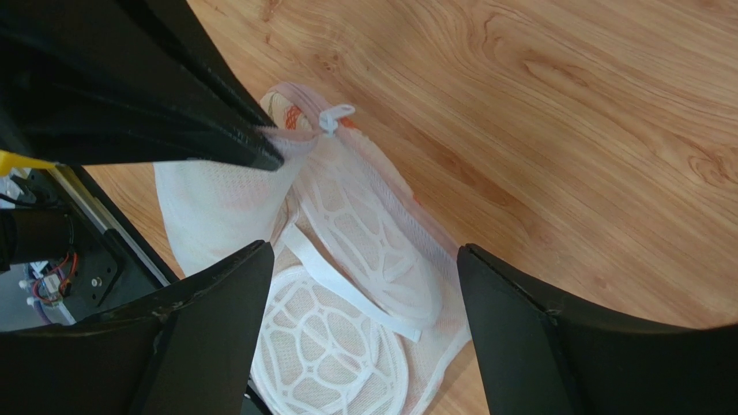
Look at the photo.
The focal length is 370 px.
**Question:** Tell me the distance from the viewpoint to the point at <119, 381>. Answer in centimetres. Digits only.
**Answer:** 6.1

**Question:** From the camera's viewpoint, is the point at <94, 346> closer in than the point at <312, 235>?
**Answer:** yes

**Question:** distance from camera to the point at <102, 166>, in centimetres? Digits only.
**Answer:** 44.1

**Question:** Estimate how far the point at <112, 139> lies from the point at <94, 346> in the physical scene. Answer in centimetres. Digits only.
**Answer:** 9.5

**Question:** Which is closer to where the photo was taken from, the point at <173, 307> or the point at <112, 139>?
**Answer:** point at <173, 307>

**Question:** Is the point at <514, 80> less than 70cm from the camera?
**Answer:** yes

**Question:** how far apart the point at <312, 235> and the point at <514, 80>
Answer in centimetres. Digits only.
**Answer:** 19.6

